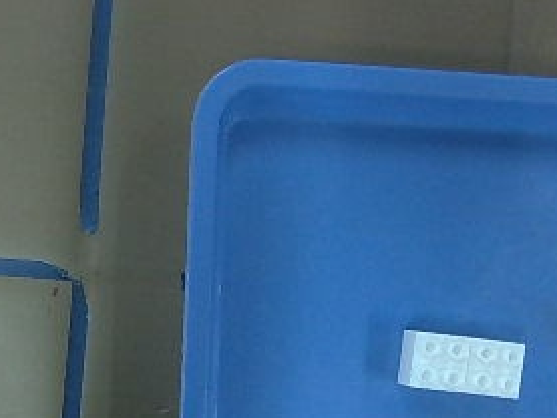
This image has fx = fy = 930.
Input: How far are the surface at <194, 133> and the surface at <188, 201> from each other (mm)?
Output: roughly 45 millimeters
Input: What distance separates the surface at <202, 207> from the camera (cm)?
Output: roughly 50 centimeters
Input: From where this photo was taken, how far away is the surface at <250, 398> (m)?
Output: roughly 0.53 meters
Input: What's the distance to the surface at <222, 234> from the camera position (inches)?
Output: roughly 21 inches
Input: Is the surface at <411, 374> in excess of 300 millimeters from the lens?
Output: yes
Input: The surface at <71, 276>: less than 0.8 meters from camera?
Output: yes
